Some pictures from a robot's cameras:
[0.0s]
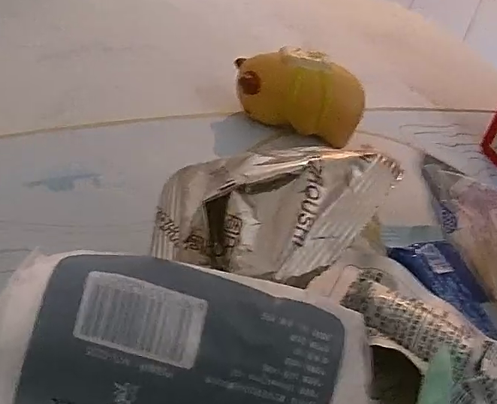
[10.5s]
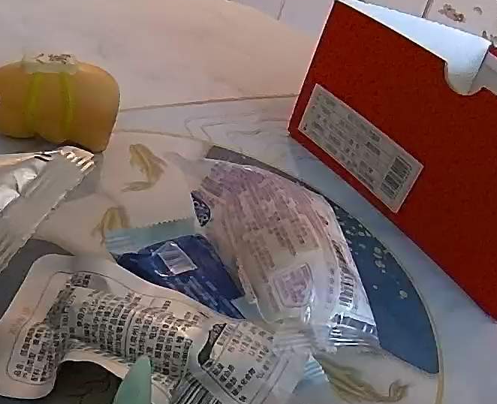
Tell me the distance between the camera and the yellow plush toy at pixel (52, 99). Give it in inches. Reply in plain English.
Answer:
The z-distance from the camera to the yellow plush toy at pixel (52, 99) is 10.8 inches.
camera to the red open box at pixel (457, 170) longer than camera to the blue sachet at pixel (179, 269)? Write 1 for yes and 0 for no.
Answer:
1
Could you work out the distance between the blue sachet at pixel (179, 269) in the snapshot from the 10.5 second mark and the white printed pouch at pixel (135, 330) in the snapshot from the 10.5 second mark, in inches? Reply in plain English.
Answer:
The distance from the blue sachet at pixel (179, 269) in the snapshot from the 10.5 second mark to the white printed pouch at pixel (135, 330) in the snapshot from the 10.5 second mark is 1.9 inches.
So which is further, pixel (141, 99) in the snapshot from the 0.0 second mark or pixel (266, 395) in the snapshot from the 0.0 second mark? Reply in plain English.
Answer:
Between pixel (141, 99) in the snapshot from the 0.0 second mark and pixel (266, 395) in the snapshot from the 0.0 second mark, the object deeper in the scene is pixel (141, 99) in the snapshot from the 0.0 second mark.
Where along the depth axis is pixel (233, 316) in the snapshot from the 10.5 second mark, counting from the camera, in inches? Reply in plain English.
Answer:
Pixel (233, 316) in the snapshot from the 10.5 second mark lies at roughly 8.4 inches from the camera.
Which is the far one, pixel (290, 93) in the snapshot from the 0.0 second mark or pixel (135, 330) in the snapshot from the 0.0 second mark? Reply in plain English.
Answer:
Between pixel (290, 93) in the snapshot from the 0.0 second mark and pixel (135, 330) in the snapshot from the 0.0 second mark, the more distant from the lens is pixel (290, 93) in the snapshot from the 0.0 second mark.
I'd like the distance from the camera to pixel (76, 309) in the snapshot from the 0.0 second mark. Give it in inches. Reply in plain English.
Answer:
From the look of it, pixel (76, 309) in the snapshot from the 0.0 second mark is 5.0 inches from the camera.
